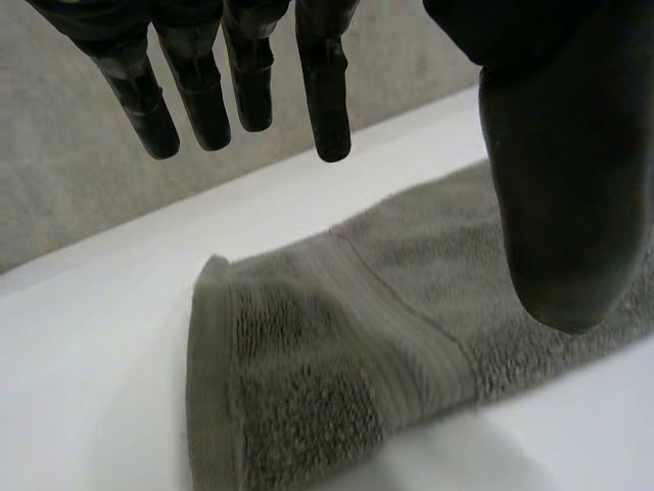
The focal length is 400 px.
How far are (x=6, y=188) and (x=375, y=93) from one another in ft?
1.95

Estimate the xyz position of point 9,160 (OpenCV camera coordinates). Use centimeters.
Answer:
(-46.1, -12.9, 57.6)

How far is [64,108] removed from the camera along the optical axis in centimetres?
58.1

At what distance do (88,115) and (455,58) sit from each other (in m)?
0.62

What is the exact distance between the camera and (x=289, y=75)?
25.71 inches

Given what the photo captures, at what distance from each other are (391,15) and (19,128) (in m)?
0.60

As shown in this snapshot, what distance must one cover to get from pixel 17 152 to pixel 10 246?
14.1cm

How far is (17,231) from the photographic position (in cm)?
60.0

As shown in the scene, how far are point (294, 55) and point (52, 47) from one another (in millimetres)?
344

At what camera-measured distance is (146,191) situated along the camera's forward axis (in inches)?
24.86

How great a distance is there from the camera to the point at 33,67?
21.51 inches

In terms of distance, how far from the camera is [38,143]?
1.899 feet

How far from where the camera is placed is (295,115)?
0.67 metres

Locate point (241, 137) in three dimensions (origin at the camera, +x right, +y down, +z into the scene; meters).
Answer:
(-0.141, -0.181, 0.652)

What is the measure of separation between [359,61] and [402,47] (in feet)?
0.27

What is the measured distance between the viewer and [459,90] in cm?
73.5

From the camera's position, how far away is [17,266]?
612 mm

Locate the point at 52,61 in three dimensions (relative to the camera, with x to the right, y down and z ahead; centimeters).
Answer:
(-38.8, -26.3, 55.9)
